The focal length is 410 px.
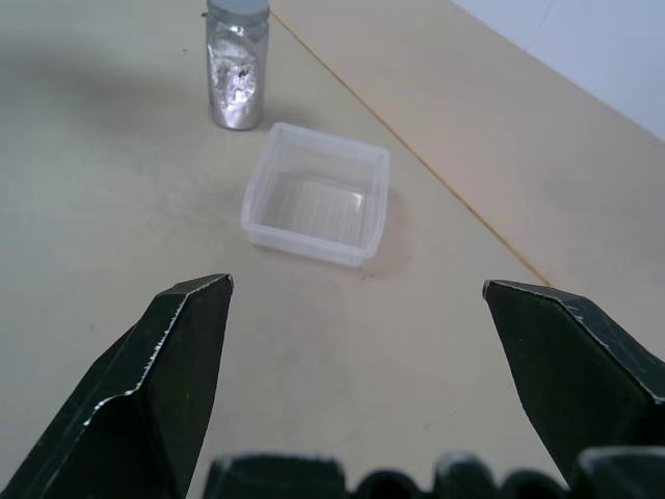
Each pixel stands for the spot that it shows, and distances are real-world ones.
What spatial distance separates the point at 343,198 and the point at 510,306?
0.28 meters

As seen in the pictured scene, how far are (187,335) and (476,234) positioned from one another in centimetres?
33.4

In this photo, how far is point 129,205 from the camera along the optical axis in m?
0.31

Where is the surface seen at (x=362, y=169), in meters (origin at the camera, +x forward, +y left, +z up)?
(0.368, -0.032, 0.071)

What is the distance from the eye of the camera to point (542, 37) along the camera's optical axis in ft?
2.12

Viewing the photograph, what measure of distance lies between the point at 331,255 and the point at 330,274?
0.01 metres

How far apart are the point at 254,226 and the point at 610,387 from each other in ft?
0.85

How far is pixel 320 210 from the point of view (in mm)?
348

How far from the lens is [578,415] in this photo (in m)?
0.07

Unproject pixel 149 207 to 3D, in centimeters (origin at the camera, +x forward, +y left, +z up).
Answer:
(31.5, 13.7, 3.2)

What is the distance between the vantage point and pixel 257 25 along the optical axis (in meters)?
0.33

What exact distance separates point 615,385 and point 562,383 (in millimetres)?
12

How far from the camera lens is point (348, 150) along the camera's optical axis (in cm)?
35.2

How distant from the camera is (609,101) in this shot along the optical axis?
596 millimetres

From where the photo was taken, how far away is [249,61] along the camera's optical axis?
0.34 m

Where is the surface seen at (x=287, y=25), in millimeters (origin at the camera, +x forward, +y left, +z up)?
(546, 53, 300)

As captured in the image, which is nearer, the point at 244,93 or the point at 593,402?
the point at 593,402

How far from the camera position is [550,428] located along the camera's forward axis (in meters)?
0.08

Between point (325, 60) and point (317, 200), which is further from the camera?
point (325, 60)

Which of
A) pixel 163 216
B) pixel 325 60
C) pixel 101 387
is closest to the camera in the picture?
pixel 101 387

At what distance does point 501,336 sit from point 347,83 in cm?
44.4

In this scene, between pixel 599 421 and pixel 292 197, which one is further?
pixel 292 197

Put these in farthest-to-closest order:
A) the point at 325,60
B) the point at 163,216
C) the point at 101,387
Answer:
1. the point at 325,60
2. the point at 163,216
3. the point at 101,387
